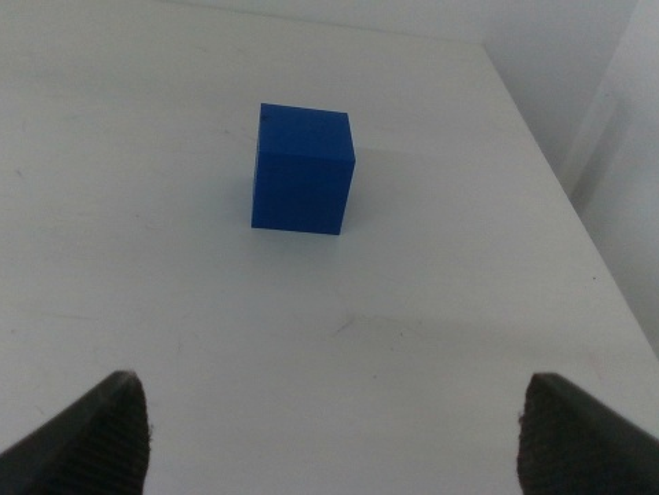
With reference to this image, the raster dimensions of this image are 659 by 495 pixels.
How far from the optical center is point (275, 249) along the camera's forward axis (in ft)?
1.08

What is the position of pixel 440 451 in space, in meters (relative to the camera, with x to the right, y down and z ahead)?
(0.045, 0.084, 0.258)

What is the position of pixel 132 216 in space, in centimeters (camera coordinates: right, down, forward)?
(-10.4, -1.6, 32.6)

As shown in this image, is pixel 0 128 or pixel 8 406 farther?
pixel 0 128

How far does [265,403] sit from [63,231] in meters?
0.14

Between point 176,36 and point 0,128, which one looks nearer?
point 0,128

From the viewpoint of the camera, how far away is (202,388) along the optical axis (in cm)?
25.6

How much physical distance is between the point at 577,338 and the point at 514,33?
0.40 metres

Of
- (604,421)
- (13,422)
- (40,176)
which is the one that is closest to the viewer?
(604,421)

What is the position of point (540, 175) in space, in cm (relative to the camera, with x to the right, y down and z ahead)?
(15.1, -5.2, 45.3)

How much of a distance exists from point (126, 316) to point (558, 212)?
0.938 ft

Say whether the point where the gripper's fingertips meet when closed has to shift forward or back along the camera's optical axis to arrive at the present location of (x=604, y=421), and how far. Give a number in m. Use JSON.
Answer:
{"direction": "back", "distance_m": 0.021}

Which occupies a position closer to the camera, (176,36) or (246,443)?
(246,443)

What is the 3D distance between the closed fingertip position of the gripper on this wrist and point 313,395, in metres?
0.15

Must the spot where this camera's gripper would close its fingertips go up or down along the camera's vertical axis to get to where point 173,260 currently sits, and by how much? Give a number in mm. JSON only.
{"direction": "up", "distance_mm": 25}

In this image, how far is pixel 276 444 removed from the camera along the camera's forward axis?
244mm

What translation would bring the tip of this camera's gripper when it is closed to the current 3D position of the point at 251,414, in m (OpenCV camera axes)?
(-0.033, 0.036, 0.132)

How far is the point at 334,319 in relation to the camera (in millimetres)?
301

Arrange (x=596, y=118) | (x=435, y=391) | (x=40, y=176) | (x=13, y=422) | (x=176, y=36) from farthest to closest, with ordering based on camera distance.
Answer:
(x=596, y=118)
(x=176, y=36)
(x=40, y=176)
(x=435, y=391)
(x=13, y=422)

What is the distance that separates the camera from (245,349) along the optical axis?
0.28m

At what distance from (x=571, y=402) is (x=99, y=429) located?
2.94 inches

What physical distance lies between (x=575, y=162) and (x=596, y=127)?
0.05 m

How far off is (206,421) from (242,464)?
23mm

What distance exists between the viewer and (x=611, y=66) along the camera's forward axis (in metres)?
0.65

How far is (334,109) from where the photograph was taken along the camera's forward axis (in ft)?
1.55

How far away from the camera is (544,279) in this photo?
35.9 cm

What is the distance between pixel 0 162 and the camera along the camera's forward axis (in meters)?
0.34
